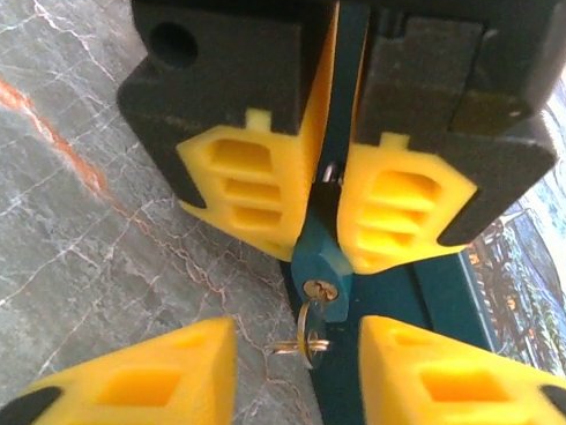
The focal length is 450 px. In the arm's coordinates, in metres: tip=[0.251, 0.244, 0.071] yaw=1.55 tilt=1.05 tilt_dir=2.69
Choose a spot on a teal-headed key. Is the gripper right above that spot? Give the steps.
Teal-headed key: pixel (322, 266)
Where the gripper would land: (183, 352)
Gap right in the picture: about 0.002 m
Gap up in the picture: about 0.014 m
Picture right, in the arm's axes = (cos(yaw), sin(yaw)) = (cos(1.55), sin(1.55)) = (0.021, 1.000)
Picture up, in the arm's axes = (-sin(yaw), cos(yaw)) = (-1.000, 0.021)
Move = gap right * picture right + gap up * picture up = 0.002 * (0.021, 1.000) + 0.014 * (-1.000, 0.021) = (-0.014, 0.002) m
Goal = tip + move = (0.251, 0.244) + (-0.014, 0.002) = (0.237, 0.246) m
Length of the move = sqrt((-0.014)^2 + 0.002^2) = 0.014 m
Lined up (within 0.02 m)? 0.014 < 0.02, so yes
